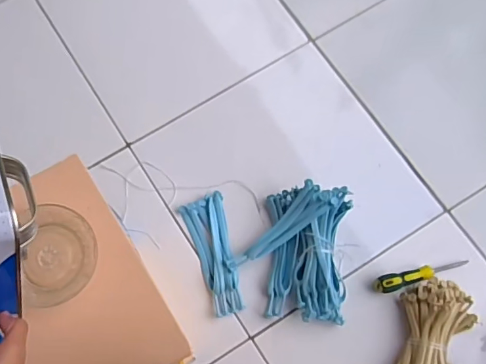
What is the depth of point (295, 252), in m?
0.716
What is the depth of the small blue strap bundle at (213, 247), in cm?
77.3
